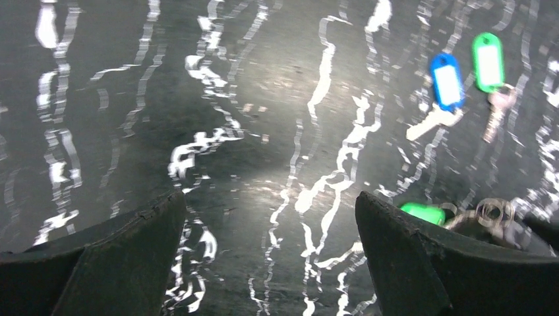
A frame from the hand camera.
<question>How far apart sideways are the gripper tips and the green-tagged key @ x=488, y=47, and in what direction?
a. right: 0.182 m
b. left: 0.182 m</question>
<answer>a</answer>
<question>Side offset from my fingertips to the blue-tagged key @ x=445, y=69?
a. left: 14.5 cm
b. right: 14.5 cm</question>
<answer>b</answer>
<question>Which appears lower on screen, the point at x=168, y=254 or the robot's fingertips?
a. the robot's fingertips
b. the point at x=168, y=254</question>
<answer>b</answer>
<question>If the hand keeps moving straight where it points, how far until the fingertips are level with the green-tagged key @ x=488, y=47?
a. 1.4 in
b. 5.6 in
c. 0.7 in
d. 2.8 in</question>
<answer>b</answer>
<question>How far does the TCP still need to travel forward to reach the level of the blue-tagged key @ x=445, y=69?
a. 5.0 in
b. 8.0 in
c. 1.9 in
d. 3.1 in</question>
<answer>a</answer>
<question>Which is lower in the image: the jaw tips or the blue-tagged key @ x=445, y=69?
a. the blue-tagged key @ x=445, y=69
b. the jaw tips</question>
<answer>b</answer>
